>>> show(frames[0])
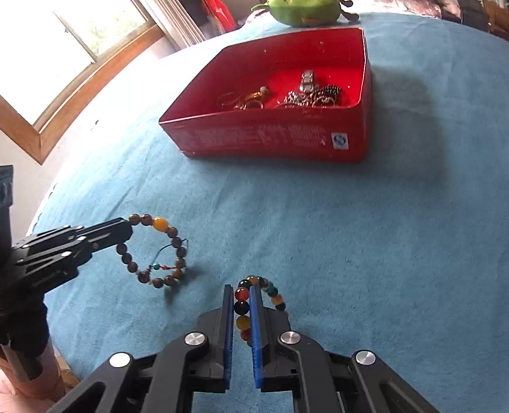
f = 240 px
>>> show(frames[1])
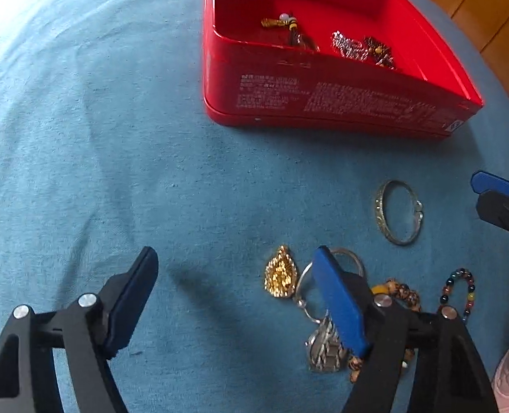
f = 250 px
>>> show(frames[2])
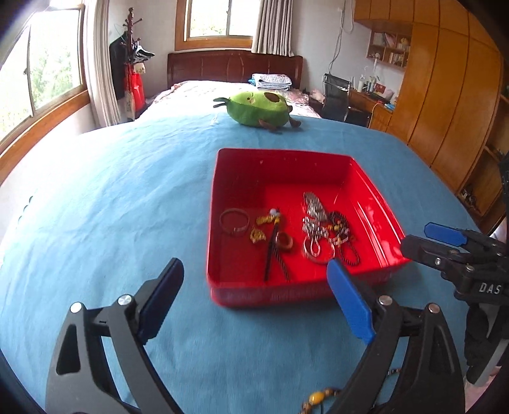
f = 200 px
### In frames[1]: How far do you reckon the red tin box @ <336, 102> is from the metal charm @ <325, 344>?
The real-world distance between the red tin box @ <336, 102> and the metal charm @ <325, 344> is approximately 14.7 centimetres.

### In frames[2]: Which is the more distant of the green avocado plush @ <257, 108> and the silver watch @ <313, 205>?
Between the silver watch @ <313, 205> and the green avocado plush @ <257, 108>, the one that lies farther from the camera is the green avocado plush.

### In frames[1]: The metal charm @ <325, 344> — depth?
The range from the camera to the metal charm @ <325, 344> is 12.7 centimetres.

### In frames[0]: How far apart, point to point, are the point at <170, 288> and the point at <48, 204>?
The actual distance between the point at <170, 288> and the point at <48, 204> is close to 59.8 centimetres.

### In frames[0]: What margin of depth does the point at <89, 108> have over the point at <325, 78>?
From the camera, the point at <89, 108> is more distant than the point at <325, 78> by 90.1 centimetres.

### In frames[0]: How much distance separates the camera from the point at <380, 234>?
The depth of the point at <380, 234> is 18.2 centimetres.

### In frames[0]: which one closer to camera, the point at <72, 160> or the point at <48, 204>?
Measured from the camera, the closer of the point at <72, 160> and the point at <48, 204> is the point at <48, 204>.

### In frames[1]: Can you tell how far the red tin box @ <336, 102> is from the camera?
Measured from the camera, the red tin box @ <336, 102> is 14.6 centimetres away.

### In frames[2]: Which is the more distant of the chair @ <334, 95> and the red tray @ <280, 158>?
Of the chair @ <334, 95> and the red tray @ <280, 158>, the camera is farther from the chair.

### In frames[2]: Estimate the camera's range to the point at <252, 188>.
The camera sees the point at <252, 188> at a depth of 34.5 centimetres.

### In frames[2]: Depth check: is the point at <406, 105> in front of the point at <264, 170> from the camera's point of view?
no

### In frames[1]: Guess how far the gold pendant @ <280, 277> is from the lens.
The camera is separated from the gold pendant @ <280, 277> by 13.8 centimetres.

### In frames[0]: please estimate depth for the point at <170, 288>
The distance from the camera to the point at <170, 288> is 22.8 centimetres.

